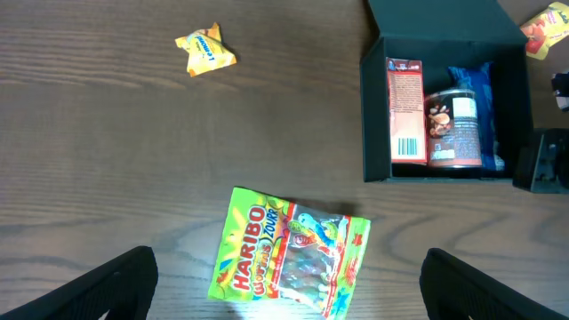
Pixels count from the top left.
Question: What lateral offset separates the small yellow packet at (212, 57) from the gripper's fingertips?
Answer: 9.9 cm to the left, roughly.

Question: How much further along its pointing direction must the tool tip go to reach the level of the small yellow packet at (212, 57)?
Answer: Around 33.0 cm forward.

